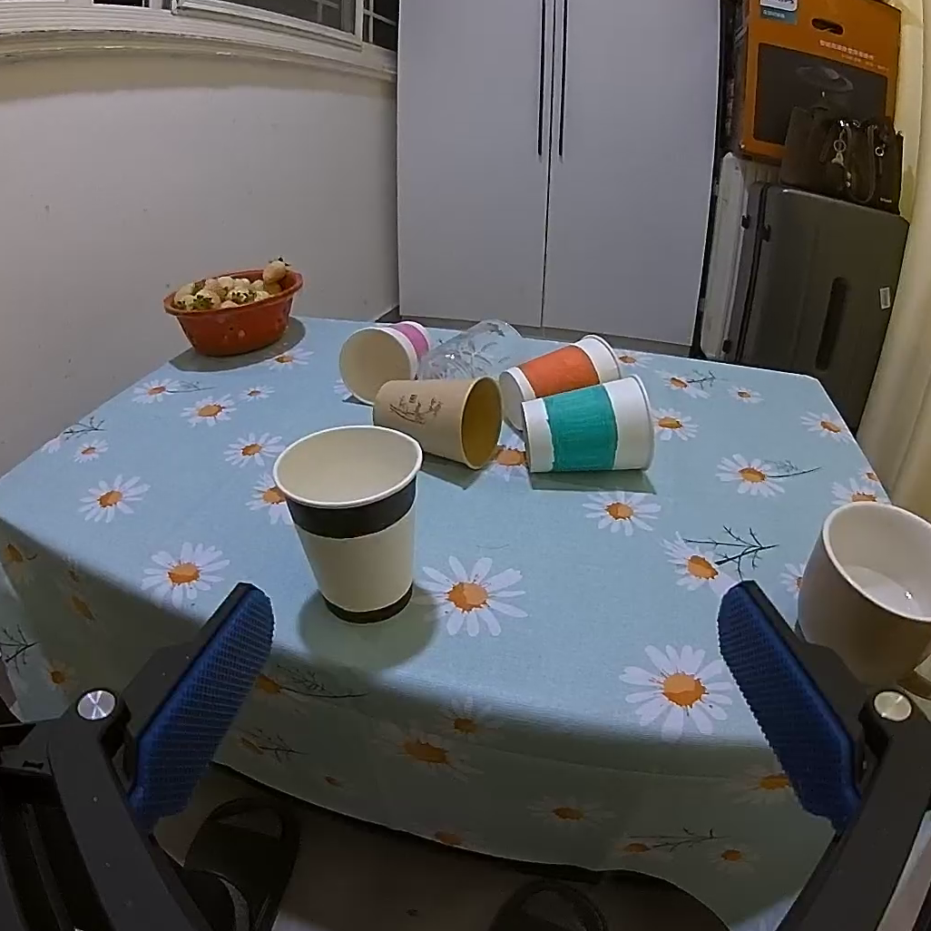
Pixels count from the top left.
Prompt: Do you know how wide the tan cup at 455,417 is? No need to be exact.
Response: 6 centimetres

Prompt: would the black-banded paper cup at 349,483 be more than 10 centimetres across
Response: no

Prompt: How far is the black-banded paper cup at 349,483 away from the tan cup at 455,417? No need to be exact.
Response: 13 centimetres

Prompt: what length is the tan cup at 455,417
No need to be exact.
Response: 10 centimetres

